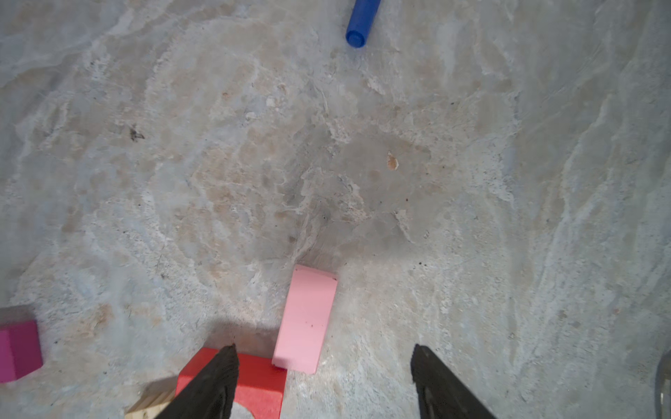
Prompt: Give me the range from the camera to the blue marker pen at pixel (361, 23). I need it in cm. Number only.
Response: 15.0

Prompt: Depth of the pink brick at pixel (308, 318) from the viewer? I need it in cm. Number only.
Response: 15.0

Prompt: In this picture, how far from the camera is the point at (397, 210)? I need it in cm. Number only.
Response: 16.8

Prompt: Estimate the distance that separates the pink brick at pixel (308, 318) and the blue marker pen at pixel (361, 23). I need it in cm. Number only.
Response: 17.9

